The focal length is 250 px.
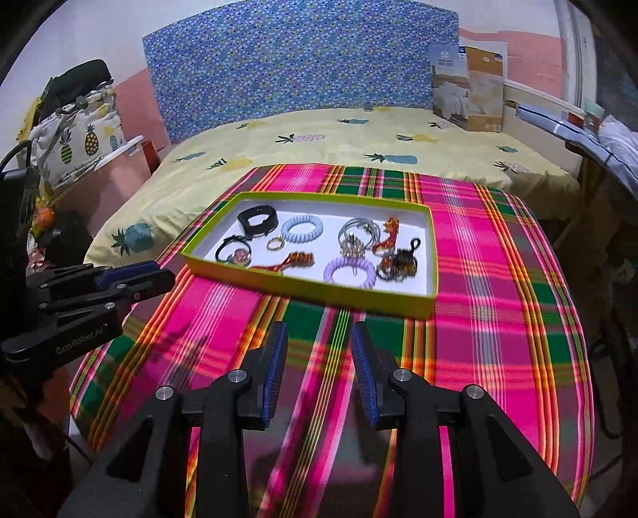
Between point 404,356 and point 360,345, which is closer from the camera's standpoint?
point 360,345

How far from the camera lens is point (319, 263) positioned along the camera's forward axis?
0.274 m

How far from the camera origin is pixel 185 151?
101.9cm

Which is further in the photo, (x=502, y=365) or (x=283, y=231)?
(x=283, y=231)

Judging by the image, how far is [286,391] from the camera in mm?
177

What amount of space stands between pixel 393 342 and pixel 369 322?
2.9 cm

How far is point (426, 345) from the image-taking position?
19.2 centimetres

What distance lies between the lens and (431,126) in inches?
40.72

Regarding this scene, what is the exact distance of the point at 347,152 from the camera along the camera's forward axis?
72.7cm

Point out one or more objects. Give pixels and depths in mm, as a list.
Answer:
- plaid worktop [491, 279]: 232 mm

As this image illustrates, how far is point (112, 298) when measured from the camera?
110mm

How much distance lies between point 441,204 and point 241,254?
0.304 metres

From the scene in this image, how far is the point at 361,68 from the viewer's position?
1.074m

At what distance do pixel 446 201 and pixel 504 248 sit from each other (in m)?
0.128

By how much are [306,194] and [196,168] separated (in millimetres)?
678

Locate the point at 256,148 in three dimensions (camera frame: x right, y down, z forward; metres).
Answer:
(-0.241, -0.469, 0.861)

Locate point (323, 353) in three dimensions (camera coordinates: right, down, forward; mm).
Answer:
(5, 73, 200)

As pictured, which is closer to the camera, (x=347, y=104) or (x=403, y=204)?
(x=403, y=204)
